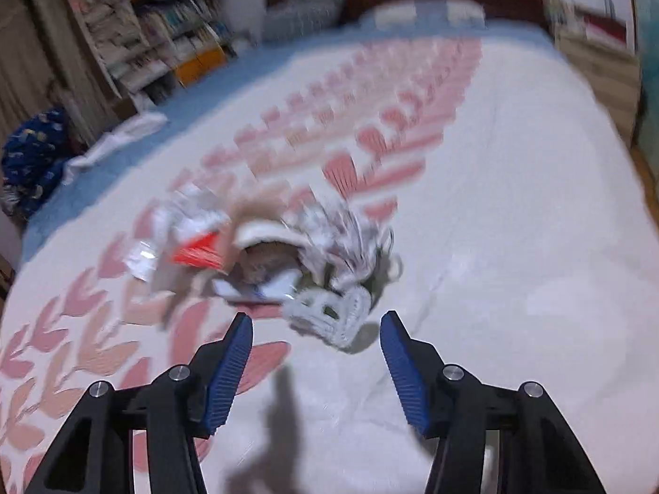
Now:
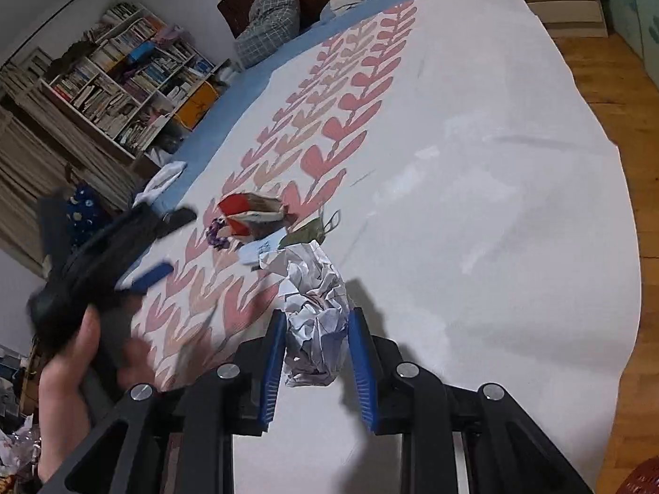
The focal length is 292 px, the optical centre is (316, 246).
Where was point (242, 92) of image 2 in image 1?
[253, 67]
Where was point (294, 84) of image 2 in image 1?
[320, 74]
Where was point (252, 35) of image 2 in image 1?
[284, 15]
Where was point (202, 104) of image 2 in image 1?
[206, 66]
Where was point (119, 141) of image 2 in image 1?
[111, 73]
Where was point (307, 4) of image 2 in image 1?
[350, 5]
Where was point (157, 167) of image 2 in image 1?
[136, 112]
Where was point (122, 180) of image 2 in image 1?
[97, 114]
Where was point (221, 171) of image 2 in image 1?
[209, 141]
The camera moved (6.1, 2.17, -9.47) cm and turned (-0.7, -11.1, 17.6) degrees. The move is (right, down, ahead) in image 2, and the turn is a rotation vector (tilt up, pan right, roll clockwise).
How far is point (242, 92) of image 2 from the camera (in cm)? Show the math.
In image 1: (253, 67)
Lens distortion: too large to triangulate
Depth ≈ 122.0 cm
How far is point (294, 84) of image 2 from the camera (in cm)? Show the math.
In image 1: (320, 74)
Lens distortion: too large to triangulate
Depth ≈ 70.8 cm
